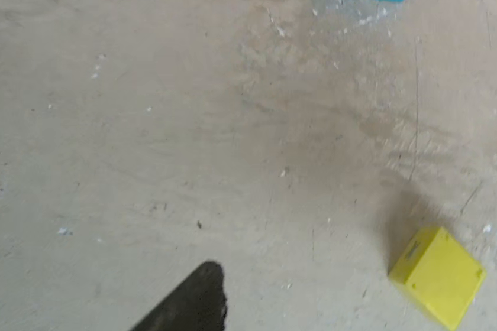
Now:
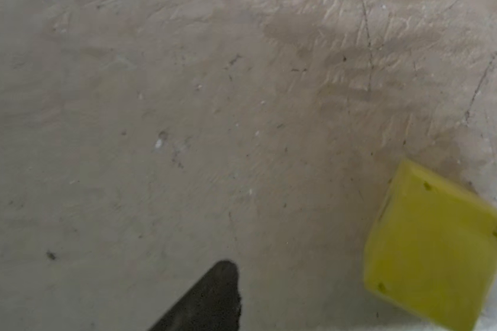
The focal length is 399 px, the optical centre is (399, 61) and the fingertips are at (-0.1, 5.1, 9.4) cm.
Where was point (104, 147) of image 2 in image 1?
[251, 166]
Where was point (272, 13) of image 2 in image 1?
[366, 117]
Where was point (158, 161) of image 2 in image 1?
[280, 184]
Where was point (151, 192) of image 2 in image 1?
[271, 202]
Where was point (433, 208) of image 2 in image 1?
[448, 250]
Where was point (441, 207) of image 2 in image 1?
[452, 251]
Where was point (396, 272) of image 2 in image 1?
[423, 279]
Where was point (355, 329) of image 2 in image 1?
out of view
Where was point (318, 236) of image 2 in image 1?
[361, 261]
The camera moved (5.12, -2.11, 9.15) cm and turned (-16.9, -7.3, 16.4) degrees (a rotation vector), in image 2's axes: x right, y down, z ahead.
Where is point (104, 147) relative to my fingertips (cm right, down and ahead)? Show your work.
Match in image 1: (251, 166)
Lens distortion: small
With the camera's turn undone = (251, 166) rotated by (16.9, 7.3, -16.4) degrees = (328, 73)
Disparity in x = 328 − 104 = 224 px
Pixels from centre = 328 − 399 = -71 px
Depth = (focal length × move right − pixels from centre × move ahead) ÷ disparity = (399 × 5.12 − (-71) × 9.15) ÷ 224 = (2042.88 − (-649.65)) ÷ 224 = 2692.53 ÷ 224 = 12.0 cm
Right of the camera ≈ -8.9 cm
Down from the camera ≈ 2.4 cm
From the fingertips = (right, down, depth) − fingertips = (-8.9, 2.4, 12.0) − (-0.1, 5.1, 9.4) = (-8.8, -2.7, 2.6) cm
Between the fingers? no
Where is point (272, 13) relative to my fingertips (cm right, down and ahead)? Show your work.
Match in image 1: (366, 117)
Lens distortion: small
With the camera's turn undone = (366, 117) rotated by (16.9, 7.3, -16.4) degrees = (417, 0)
Disparity in x = 417 − 272 = 145 px
Pixels from centre = 417 − 399 = 18 px
Depth = (focal length × move right − pixels from centre × move ahead) ÷ disparity = (399 × 5.12 − 18 × 9.15) ÷ 145 = (2042.88 − 164.7) ÷ 145 = 1878.18 ÷ 145 = 13.0 cm
Right of the camera ≈ -4.1 cm
Down from the camera ≈ -1.4 cm
From the fingertips = (right, down, depth) − fingertips = (-4.1, -1.4, 13.0) − (-0.1, 5.1, 9.4) = (-4.0, -6.5, 3.6) cm
Between the fingers? no
